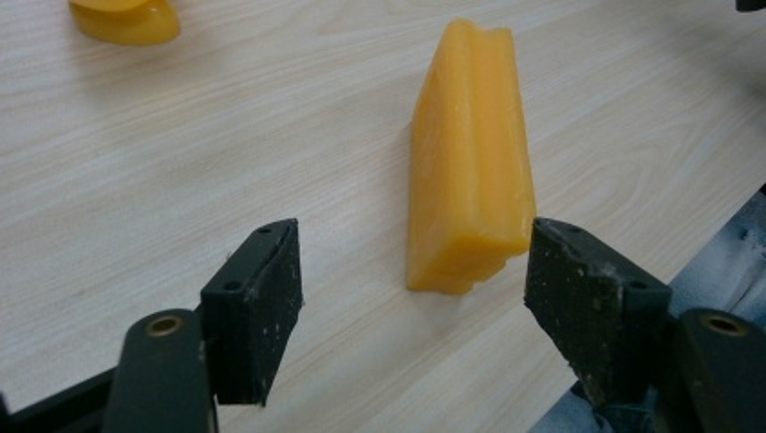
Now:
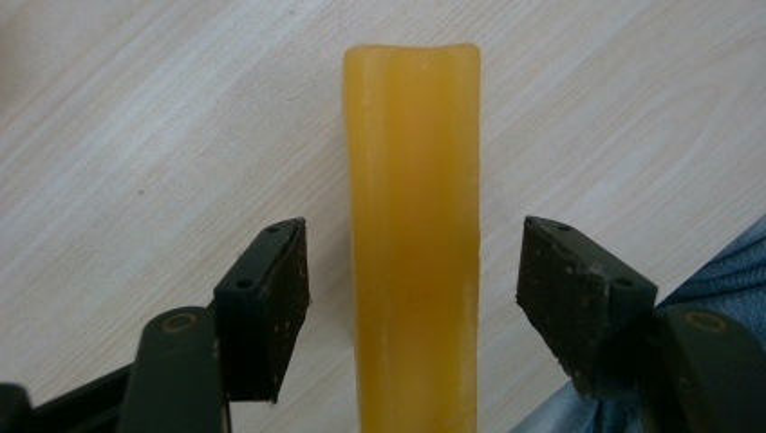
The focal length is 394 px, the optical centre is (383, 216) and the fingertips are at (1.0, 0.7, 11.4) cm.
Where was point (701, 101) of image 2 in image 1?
[631, 169]
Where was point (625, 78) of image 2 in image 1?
[580, 147]
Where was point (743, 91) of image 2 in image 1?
[654, 169]
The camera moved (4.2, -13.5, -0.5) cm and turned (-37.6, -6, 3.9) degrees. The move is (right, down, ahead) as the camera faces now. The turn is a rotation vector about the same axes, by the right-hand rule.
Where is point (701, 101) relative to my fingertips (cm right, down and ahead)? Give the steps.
In image 1: (631, 169)
Lens distortion: small
Without the rotation = (631, 169) rotated by (37.6, 6, -3.9) degrees = (807, -230)
Parallax in y = -230 - 101 = -331 px
Pixels from centre = -230 - 216 = -446 px
Depth = (focal length * move down - pixels from centre * move ahead) / parallax = (394 * (-13.5) - (-446) * (-0.5)) / (-331) = (-5319 - 223) / (-331) = -5542 / (-331) = 16.7 cm
Right of the camera ~ 13.7 cm
Down from the camera ~ -4.9 cm
Offset = (right, down, depth) - fingertips = (13.7, -4.9, 16.7) - (1.0, 0.7, 11.4) = (12.7, -5.6, 5.3) cm
Between the fingers? no
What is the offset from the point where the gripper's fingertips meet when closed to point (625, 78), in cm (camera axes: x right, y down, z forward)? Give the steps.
In image 1: (580, 147)
Lens distortion: small
Without the rotation = (580, 147) rotated by (37.6, 6, -3.9) degrees = (735, -269)
Parallax in y = -269 - 78 = -347 px
Pixels from centre = -269 - 216 = -485 px
Depth = (focal length * move down - pixels from centre * move ahead) / parallax = (394 * (-13.5) - (-485) * (-0.5)) / (-347) = (-5319 - 242.5) / (-347) = -5561.5 / (-347) = 16.0 cm
Right of the camera ~ 10.0 cm
Down from the camera ~ -5.7 cm
Offset = (right, down, depth) - fingertips = (10.0, -5.7, 16.0) - (1.0, 0.7, 11.4) = (9.0, -6.4, 4.6) cm
Between the fingers? no
